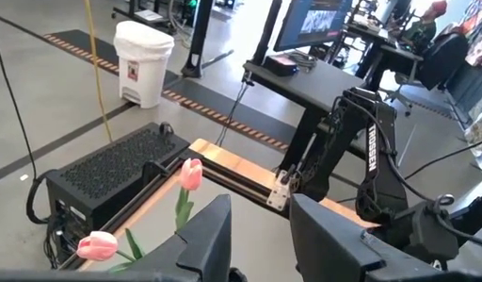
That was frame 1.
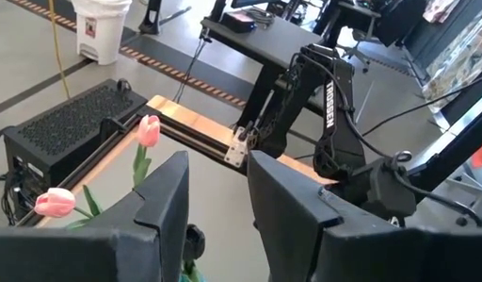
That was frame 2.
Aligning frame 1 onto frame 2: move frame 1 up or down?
up
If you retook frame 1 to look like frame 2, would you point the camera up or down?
down
